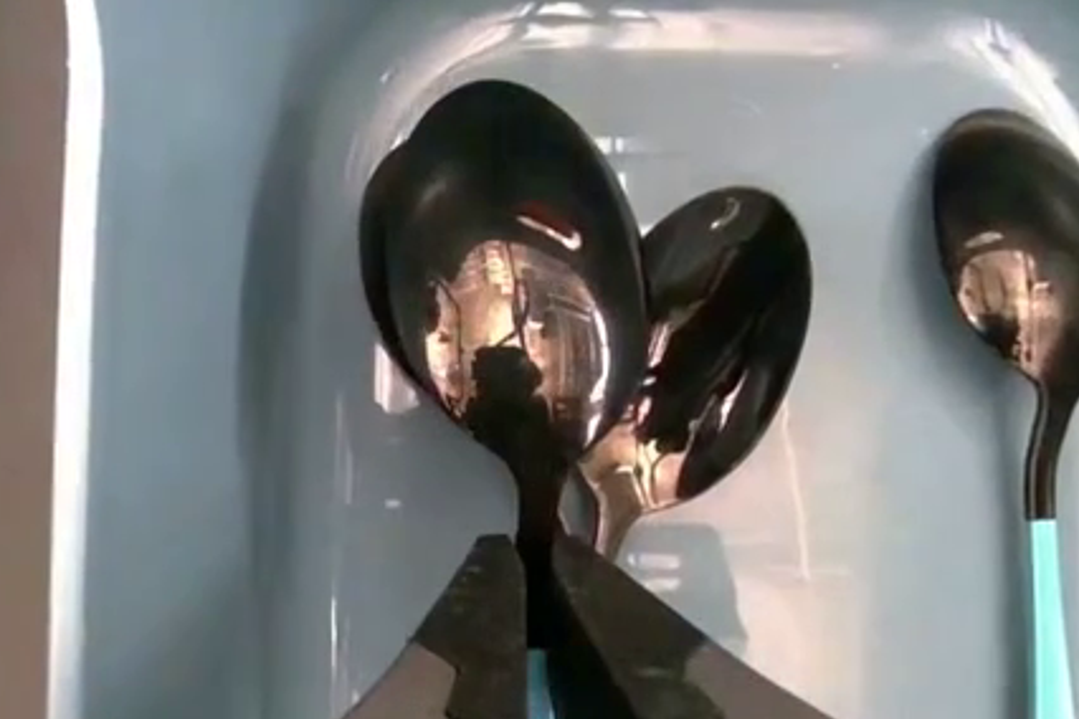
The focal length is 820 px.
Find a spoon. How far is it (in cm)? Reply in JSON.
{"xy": [725, 249], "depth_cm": 12.5}
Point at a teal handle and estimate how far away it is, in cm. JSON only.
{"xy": [1049, 644], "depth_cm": 14.1}
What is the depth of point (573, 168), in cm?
11.3
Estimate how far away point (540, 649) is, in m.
0.093
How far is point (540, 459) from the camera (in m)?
0.108
